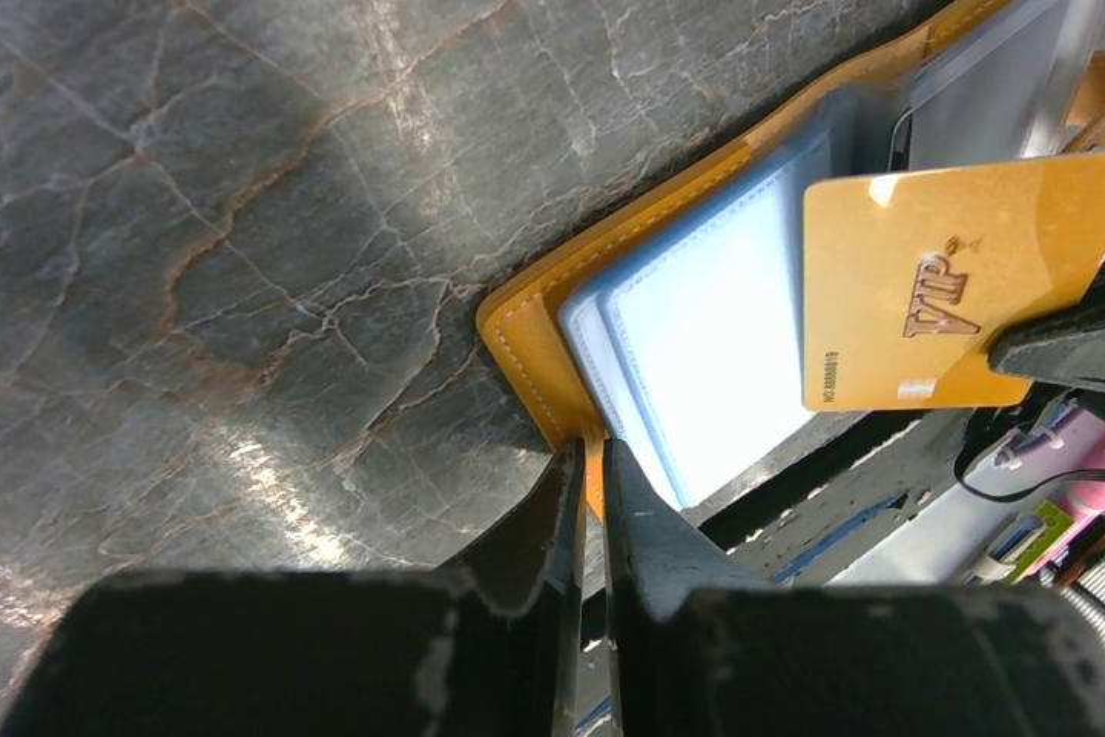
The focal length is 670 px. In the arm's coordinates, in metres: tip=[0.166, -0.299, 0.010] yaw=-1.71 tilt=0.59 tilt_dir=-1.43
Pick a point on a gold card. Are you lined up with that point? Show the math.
Gold card: at (950, 252)
Spot straight below the gripper: (579, 437)
Offset right in the picture ≈ 0.065 m
Offset up in the picture ≈ 0.045 m
Picture right, in the arm's axes = (cos(yaw), sin(yaw)) = (cos(-1.71), sin(-1.71)) = (-0.139, -0.990)
Picture up, in the arm's axes = (-sin(yaw), cos(yaw)) = (0.990, -0.139)
Move = offset right × picture right + offset up × picture up = 0.065 × (-0.139, -0.990) + 0.045 × (0.990, -0.139) = (0.036, -0.071) m
Goal = tip + move = (0.166, -0.299) + (0.036, -0.071) = (0.202, -0.370) m
Distance to move = √(0.036² + (-0.071)²) = 0.080 m
Lined up (within 0.02 m)? 0.080 ≥ 0.02, so no
